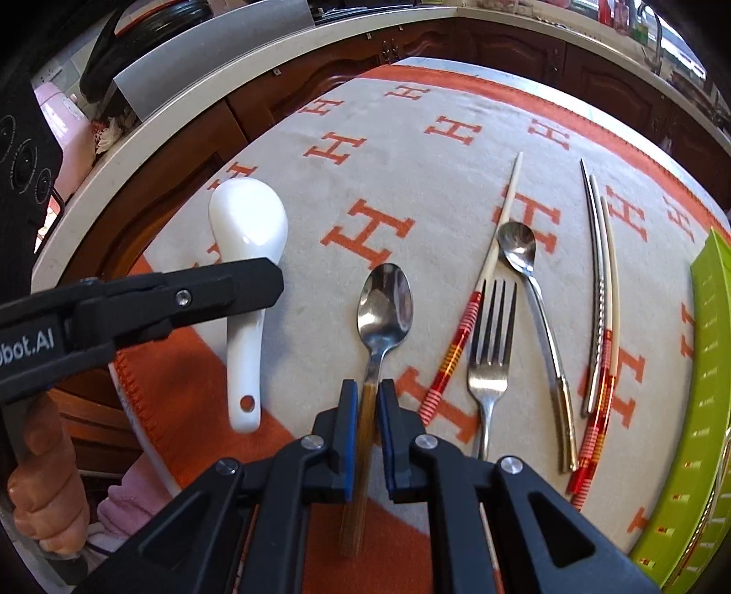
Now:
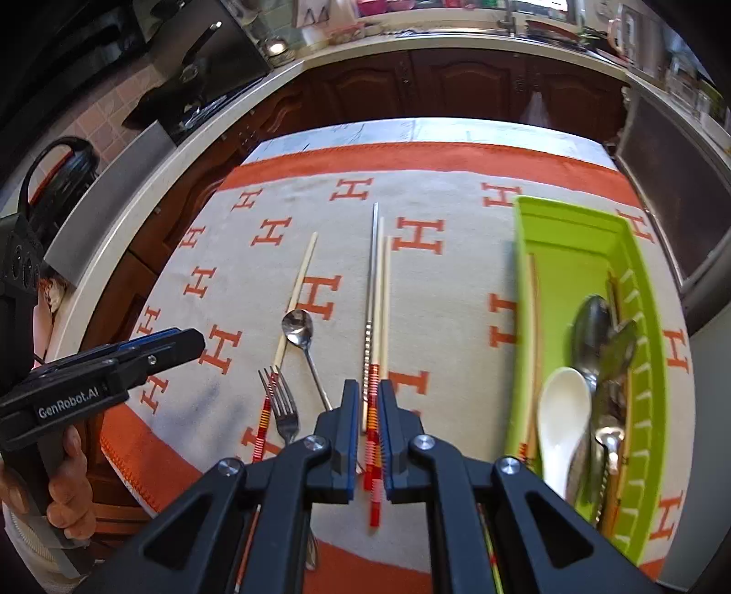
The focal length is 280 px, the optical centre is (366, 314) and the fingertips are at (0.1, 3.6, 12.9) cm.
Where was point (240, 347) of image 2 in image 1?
[411, 240]
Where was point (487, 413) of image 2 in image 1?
[674, 418]
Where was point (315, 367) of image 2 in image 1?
[543, 304]
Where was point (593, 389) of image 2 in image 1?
out of view
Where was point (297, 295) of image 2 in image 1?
[510, 207]
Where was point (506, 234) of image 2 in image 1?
[685, 254]
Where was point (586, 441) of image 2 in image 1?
out of view
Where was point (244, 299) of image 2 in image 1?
[419, 181]
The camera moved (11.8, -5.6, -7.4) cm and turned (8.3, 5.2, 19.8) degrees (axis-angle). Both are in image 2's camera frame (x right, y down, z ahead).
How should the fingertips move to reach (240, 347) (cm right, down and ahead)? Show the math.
Same point in image 1: (411, 240)
Lens distortion: too large to triangulate
Depth ≈ 24.3 cm
Right of the camera ≈ -11.9 cm
Down from the camera ≈ 3.1 cm
From the fingertips = (right, down, depth) - fingertips = (-11.9, 3.1, 24.3) - (0.1, 3.6, 12.9) = (-12.0, -0.5, 11.4) cm
Would closing now pinch that exact spot? no
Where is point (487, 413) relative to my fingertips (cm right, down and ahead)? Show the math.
Same point in image 1: (674, 418)
Lens distortion: too large to triangulate
Depth ≈ 16.7 cm
Right of the camera ≈ 8.1 cm
Down from the camera ≈ 6.6 cm
From the fingertips = (right, down, depth) - fingertips = (8.1, 6.6, 16.7) - (0.1, 3.6, 12.9) = (8.0, 3.0, 3.8) cm
Would closing now pinch that exact spot? no
